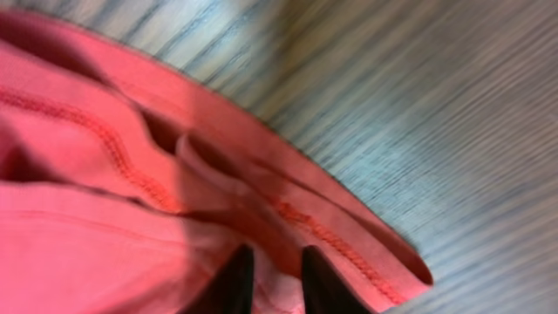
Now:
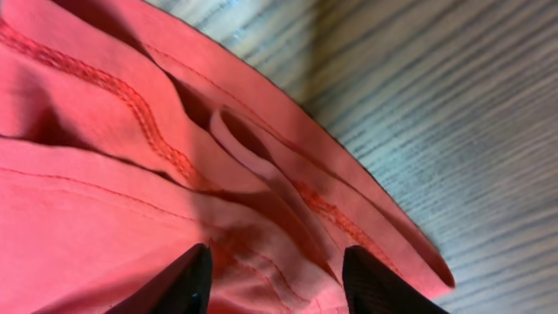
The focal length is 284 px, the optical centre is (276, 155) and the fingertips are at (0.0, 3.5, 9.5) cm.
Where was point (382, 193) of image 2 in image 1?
[353, 199]
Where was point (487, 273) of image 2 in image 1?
[464, 266]
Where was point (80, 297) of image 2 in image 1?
out of view
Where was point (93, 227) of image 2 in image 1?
[73, 257]
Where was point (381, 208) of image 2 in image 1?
[354, 214]
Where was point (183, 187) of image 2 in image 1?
[157, 210]
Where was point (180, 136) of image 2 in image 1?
[151, 162]
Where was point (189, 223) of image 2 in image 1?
[167, 246]
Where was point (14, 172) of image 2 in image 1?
out of view
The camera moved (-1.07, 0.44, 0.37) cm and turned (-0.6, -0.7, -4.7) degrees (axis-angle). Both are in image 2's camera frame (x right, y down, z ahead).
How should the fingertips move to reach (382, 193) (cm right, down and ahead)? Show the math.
Match in image 1: (353, 199)
Lens distortion: small
With the camera's turn undone = (353, 199) rotated by (0.6, 0.7, 4.7) degrees = (353, 202)
Disparity in x = 353 - 382 = -29 px
Pixels from centre = 353 - 276 = 77 px
Depth = (focal length * move right - pixels from centre * move ahead) / disparity = (284 * (-1.07) - 77 * 0.37) / (-29) = (-303.88 - 28.49) / (-29) = -332.37 / (-29) = 11.5 cm
Right of the camera = (x - centre x) * depth / focal length = (382 - 276) * 11.5 / 284 = 4.3 cm
Down from the camera = (y - centre y) * depth / focal length = (193 - 155) * 11.5 / 284 = 1.5 cm
Offset = (right, down, depth) - fingertips = (4.3, 1.5, 11.5) - (0.0, 3.5, 9.5) = (4.3, -2.0, 2.0) cm
If I closed now, would that point be between the fingertips? no
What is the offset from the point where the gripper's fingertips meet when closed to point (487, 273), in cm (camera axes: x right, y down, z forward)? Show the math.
Match in image 1: (464, 266)
Lens distortion: small
With the camera's turn undone = (464, 266) rotated by (0.6, 0.7, 4.7) degrees = (459, 279)
Disparity in x = 459 - 487 = -28 px
Pixels from centre = 459 - 276 = 183 px
Depth = (focal length * move right - pixels from centre * move ahead) / disparity = (284 * (-1.07) - 183 * 0.37) / (-28) = (-303.88 - 67.71) / (-28) = -371.59 / (-28) = 13.3 cm
Right of the camera = (x - centre x) * depth / focal length = (487 - 276) * 13.3 / 284 = 9.9 cm
Down from the camera = (y - centre y) * depth / focal length = (273 - 155) * 13.3 / 284 = 5.5 cm
Offset = (right, down, depth) - fingertips = (9.9, 5.5, 13.3) - (0.0, 3.5, 9.5) = (9.9, 2.0, 3.8) cm
If I closed now, would that point be between the fingertips? no
